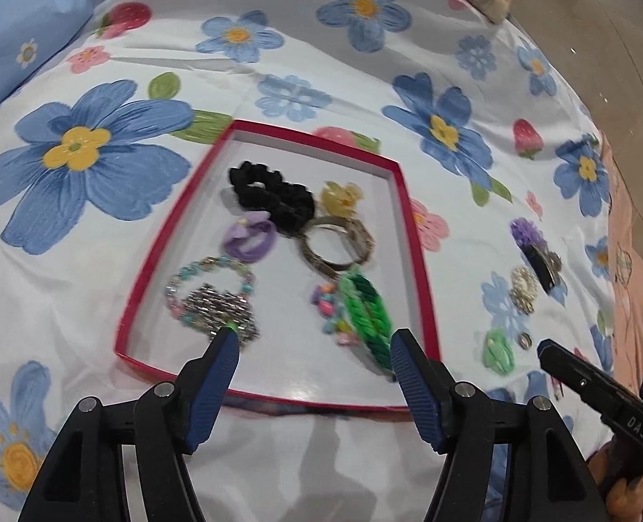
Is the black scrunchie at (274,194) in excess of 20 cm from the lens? yes
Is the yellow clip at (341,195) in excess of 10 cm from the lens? yes
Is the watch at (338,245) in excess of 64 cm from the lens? no
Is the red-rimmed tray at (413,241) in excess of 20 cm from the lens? yes
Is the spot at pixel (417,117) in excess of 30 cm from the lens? yes
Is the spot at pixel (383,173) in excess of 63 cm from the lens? no
